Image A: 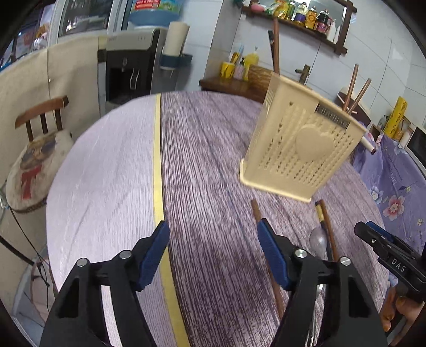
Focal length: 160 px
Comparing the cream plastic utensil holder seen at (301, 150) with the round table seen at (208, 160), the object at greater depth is the round table.
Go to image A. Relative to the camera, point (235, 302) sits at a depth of 12cm.
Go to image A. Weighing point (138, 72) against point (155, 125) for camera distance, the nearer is point (155, 125).
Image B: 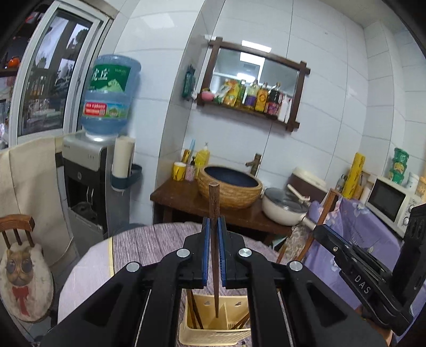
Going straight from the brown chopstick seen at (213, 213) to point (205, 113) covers 109cm.
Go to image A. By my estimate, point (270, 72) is 62cm from the camera.
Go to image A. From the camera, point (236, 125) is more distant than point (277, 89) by 23cm.
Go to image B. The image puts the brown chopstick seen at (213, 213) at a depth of 12cm.
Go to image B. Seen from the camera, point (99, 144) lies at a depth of 55cm.
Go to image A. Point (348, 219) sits 23cm from the camera.
